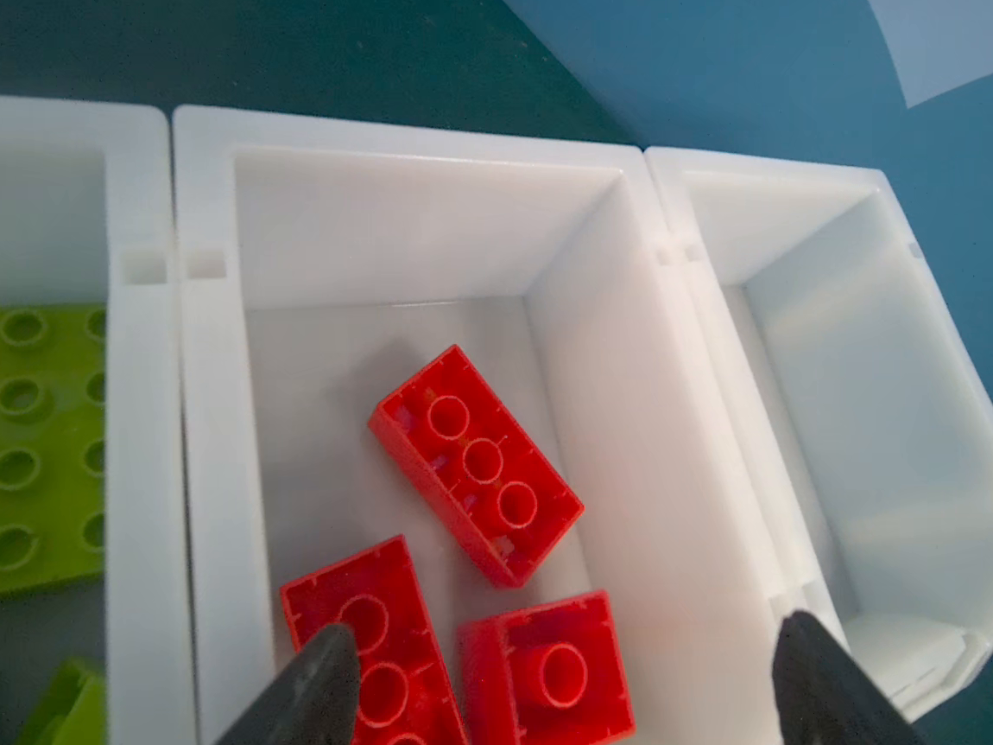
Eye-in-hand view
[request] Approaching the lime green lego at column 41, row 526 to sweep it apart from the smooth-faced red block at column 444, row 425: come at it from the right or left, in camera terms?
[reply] right
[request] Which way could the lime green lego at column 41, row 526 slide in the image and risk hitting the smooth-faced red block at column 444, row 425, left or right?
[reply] right
